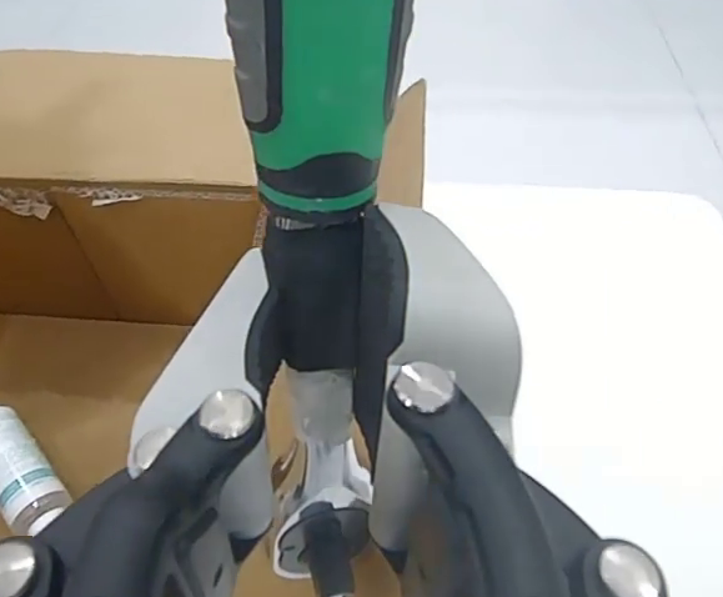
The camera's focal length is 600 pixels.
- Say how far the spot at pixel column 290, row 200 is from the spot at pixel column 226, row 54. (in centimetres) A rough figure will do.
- That's roughly 179 cm.
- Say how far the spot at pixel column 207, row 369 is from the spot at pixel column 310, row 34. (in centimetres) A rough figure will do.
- That's roughly 5 cm.
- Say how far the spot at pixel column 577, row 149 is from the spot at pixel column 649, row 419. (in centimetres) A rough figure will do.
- That's roughly 116 cm.
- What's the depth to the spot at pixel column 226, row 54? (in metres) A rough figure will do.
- The spot at pixel column 226, row 54 sits about 1.70 m away.
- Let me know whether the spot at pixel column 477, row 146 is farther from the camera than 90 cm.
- Yes
